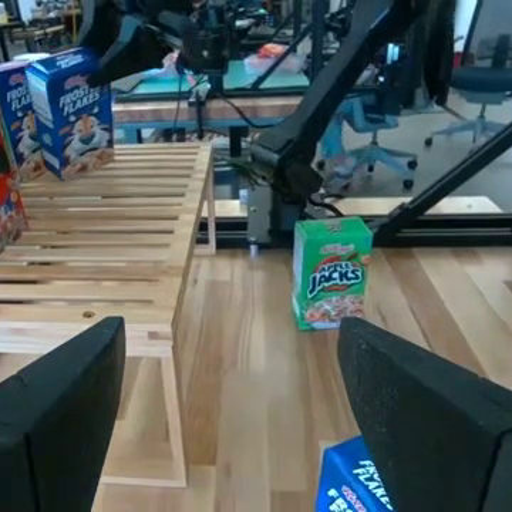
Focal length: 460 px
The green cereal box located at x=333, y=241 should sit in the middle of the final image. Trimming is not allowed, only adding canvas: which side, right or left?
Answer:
right
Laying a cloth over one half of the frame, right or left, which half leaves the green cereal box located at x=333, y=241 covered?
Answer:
right
